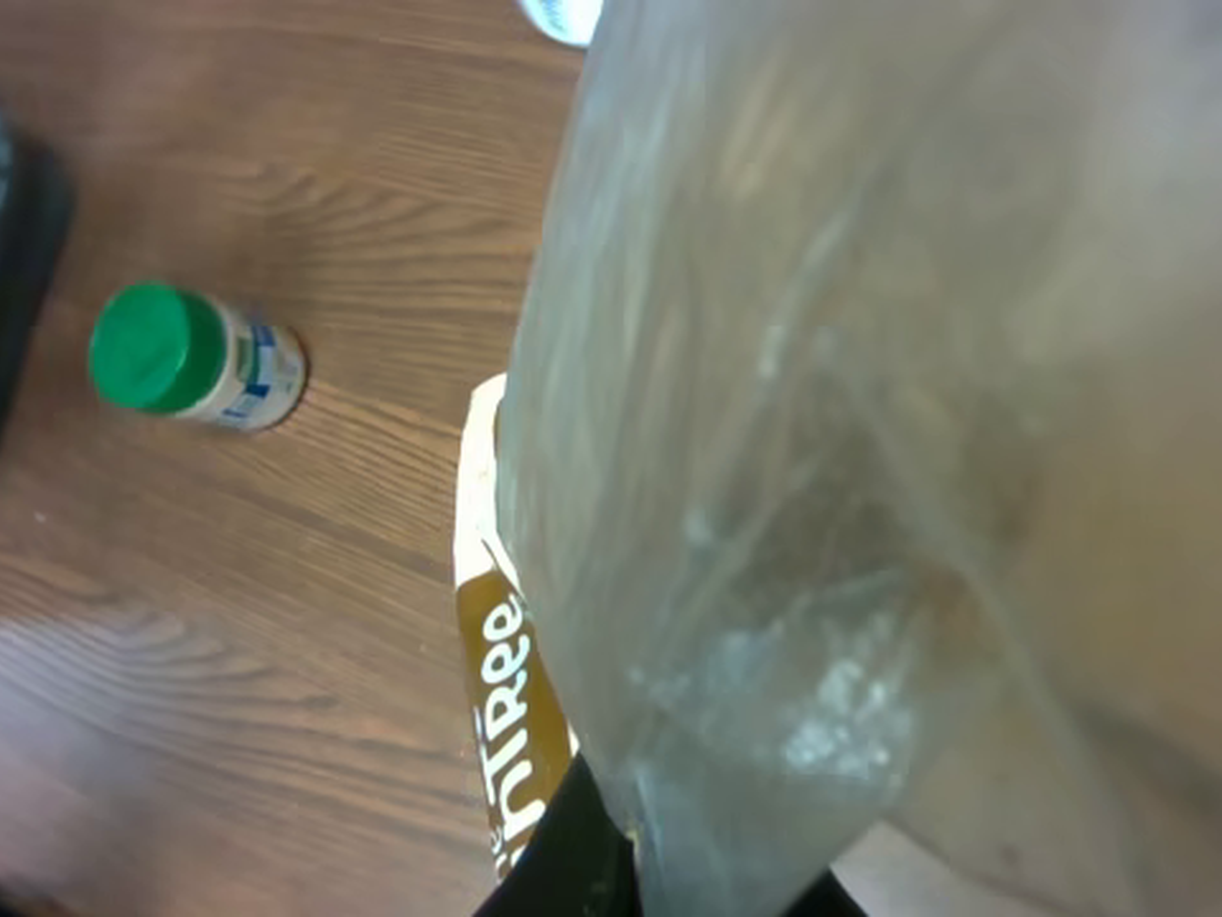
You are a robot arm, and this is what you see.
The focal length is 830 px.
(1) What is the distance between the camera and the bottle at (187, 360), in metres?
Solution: About 0.407 m.
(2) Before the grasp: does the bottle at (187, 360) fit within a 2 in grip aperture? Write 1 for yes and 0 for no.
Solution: 0
